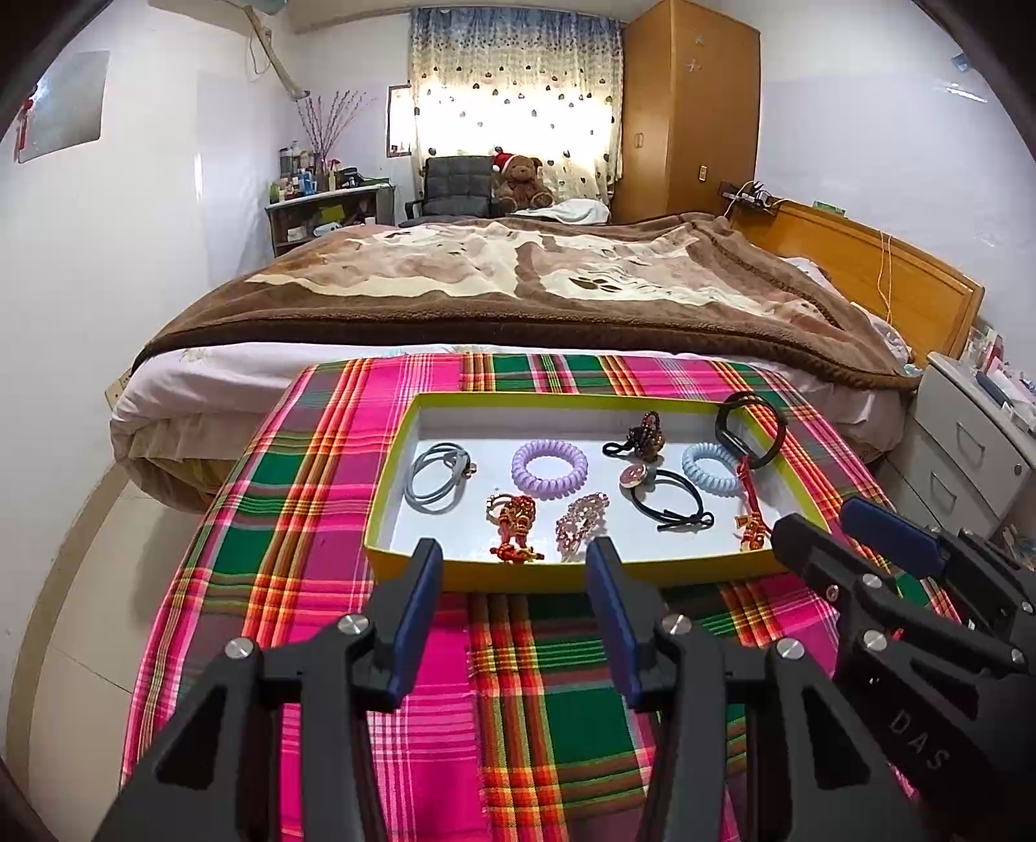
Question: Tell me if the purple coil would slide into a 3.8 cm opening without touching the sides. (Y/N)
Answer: N

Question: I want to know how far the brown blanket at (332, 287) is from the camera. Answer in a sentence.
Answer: The camera is separated from the brown blanket by 70 cm.

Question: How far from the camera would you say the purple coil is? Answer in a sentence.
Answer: The depth of the purple coil is 25 cm.

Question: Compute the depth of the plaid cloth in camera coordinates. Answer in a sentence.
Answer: The depth of the plaid cloth is 14 cm.

